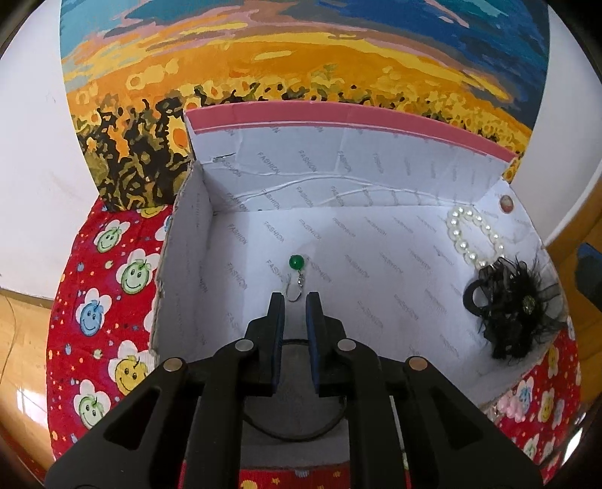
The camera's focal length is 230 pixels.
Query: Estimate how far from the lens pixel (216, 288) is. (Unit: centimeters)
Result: 14.3 cm
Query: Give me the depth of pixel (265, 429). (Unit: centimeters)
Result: 9.2 cm
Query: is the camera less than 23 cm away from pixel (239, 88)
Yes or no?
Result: yes
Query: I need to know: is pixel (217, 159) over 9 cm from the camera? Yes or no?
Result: yes
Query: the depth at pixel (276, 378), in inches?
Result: 2.8 in
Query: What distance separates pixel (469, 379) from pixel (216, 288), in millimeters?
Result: 189 mm
